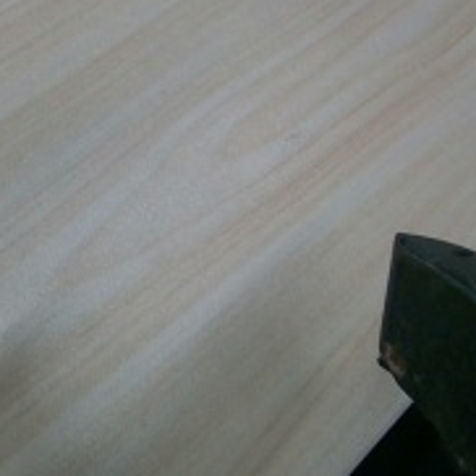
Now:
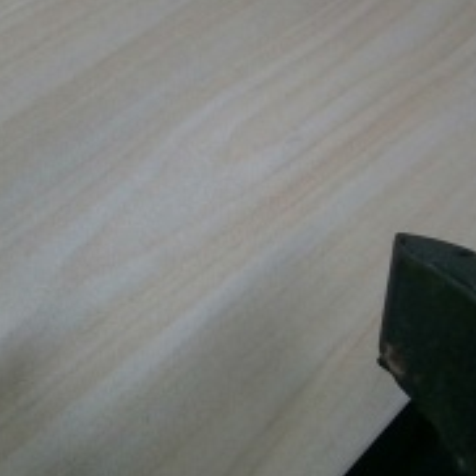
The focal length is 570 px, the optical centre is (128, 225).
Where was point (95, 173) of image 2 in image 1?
[90, 174]
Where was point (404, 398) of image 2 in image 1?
[405, 401]
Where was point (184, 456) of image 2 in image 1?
[181, 461]
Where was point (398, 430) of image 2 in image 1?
[401, 433]
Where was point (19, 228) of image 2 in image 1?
[13, 231]
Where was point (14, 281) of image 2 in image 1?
[8, 284]
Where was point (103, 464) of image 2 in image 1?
[99, 470]
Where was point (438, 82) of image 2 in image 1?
[440, 75]
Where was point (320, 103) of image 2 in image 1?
[319, 98]
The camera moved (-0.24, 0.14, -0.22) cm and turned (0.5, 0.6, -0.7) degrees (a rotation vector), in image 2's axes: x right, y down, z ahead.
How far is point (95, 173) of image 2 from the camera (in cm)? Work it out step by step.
Match in image 1: (90, 174)
Lens distortion: small
With the camera's turn undone = (90, 174) rotated by (-0.5, -0.6, 0.7) degrees = (85, 178)
Shift in x = 85 - 95 = -10 px
Pixels from centre = 85 - 128 = -43 px
Depth = (focal length · move right - pixels from centre · move ahead) / shift = (570 · (-0.24) - (-43) · (-0.22)) / (-10) = (-136.8 - 9.46) / (-10) = -146.26 / (-10) = 14.6 cm
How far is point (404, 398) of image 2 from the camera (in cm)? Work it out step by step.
Match in image 1: (405, 401)
Lens distortion: small
With the camera's turn undone = (405, 401) rotated by (-0.5, -0.6, 0.7) degrees = (396, 409)
Shift in y = 409 - 398 = 11 px
Pixels from centre = 409 - 225 = 184 px
Depth = (focal length · move down - pixels from centre · move ahead) / shift = (570 · 0.14 - 184 · (-0.22)) / 11 = (79.8 - (-40.48)) / 11 = 120.28 / 11 = 10.9 cm
